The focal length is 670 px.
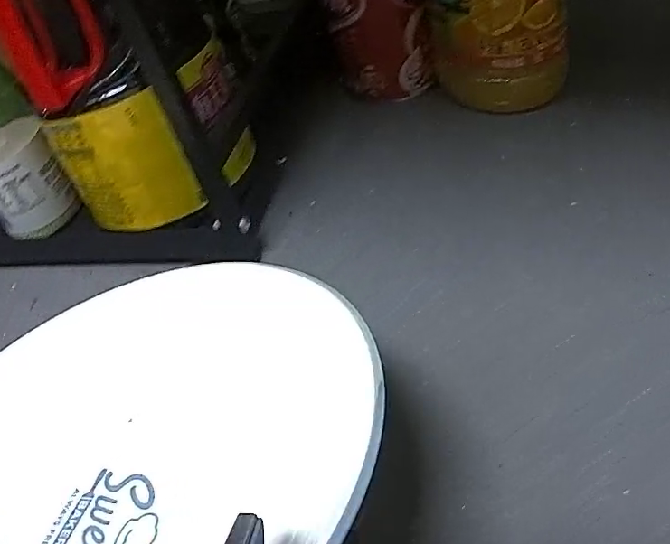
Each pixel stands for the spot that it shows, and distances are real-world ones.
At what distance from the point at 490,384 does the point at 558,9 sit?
0.703ft

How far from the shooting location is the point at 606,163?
32.9 centimetres

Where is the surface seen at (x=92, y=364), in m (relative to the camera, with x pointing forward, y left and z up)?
(0.222, 0.084, -0.031)

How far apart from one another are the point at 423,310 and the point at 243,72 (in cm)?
16.6

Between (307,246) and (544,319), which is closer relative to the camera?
(544,319)

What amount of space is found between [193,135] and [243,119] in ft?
0.164

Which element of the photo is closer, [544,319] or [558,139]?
[544,319]

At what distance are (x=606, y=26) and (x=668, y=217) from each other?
161 millimetres

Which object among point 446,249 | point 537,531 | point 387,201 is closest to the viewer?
point 537,531

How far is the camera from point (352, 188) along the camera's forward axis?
0.357 metres

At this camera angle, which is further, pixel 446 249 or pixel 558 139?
pixel 558 139

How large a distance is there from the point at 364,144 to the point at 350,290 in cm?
11.1

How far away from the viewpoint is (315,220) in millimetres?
346

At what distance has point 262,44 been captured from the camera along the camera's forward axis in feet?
1.283

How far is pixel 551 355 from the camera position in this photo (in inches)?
10.20

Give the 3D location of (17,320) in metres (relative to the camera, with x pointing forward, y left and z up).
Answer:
(0.351, 0.179, -0.023)

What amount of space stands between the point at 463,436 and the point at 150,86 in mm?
197

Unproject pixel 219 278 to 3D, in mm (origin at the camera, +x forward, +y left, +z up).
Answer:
(213, 37, -2)

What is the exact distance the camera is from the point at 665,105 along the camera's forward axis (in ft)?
1.155

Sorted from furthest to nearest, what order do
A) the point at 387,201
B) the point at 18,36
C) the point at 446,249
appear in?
the point at 387,201, the point at 446,249, the point at 18,36

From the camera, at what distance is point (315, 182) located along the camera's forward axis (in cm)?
36.7

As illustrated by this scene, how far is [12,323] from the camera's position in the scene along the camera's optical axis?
1.149 feet

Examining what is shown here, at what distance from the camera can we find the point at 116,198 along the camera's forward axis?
0.316 m
